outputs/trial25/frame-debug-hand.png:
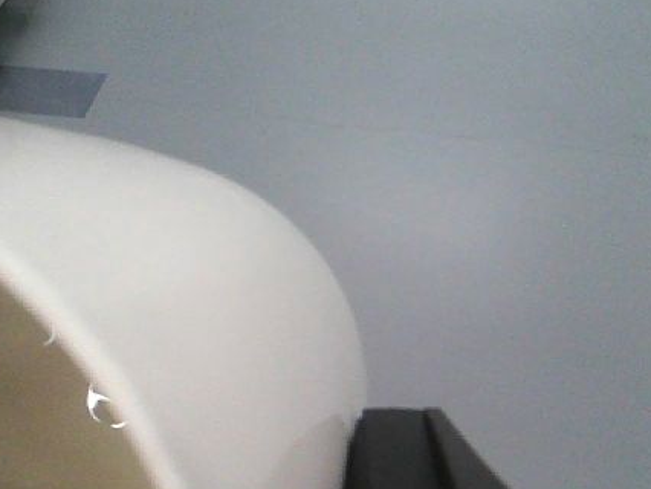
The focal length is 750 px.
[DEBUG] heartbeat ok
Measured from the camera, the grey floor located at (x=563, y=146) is one hundred fifty-six centimetres away.
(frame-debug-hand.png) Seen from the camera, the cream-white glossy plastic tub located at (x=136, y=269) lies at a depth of nine centimetres.
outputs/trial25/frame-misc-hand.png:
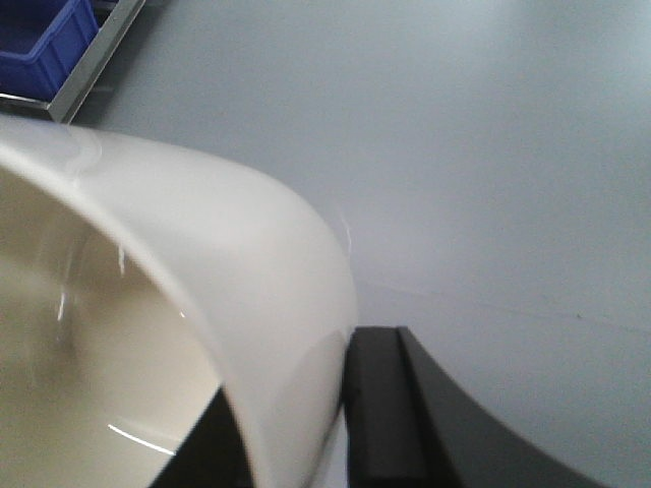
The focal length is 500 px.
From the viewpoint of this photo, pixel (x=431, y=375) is nine centimetres away.
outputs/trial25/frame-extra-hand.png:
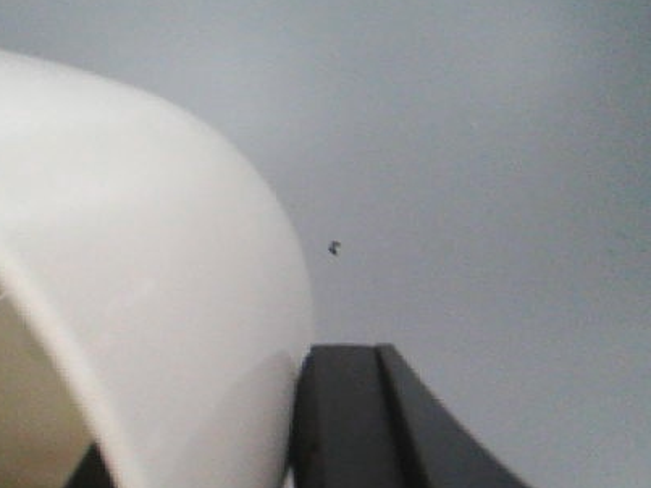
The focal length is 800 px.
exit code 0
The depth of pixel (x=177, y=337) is nine centimetres.
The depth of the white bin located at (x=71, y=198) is nine centimetres.
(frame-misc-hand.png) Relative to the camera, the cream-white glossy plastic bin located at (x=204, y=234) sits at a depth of nine centimetres.
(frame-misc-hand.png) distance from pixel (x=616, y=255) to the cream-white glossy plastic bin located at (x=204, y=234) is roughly two hundred twelve centimetres
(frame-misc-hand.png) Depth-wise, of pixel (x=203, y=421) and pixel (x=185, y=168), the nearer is pixel (x=203, y=421).
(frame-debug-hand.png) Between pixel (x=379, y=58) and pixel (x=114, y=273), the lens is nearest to pixel (x=114, y=273).
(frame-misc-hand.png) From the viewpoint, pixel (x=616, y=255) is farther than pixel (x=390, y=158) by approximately seventy-two centimetres.
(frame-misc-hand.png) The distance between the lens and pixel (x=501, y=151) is one hundred thirty-five centimetres.
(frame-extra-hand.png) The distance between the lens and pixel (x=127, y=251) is nine centimetres.
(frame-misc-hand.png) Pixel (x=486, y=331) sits one hundred nine centimetres from the camera.
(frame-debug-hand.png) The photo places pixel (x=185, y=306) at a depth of nine centimetres.
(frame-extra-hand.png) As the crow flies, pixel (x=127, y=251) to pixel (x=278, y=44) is one hundred forty-three centimetres.
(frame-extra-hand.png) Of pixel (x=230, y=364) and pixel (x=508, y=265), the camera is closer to pixel (x=230, y=364).
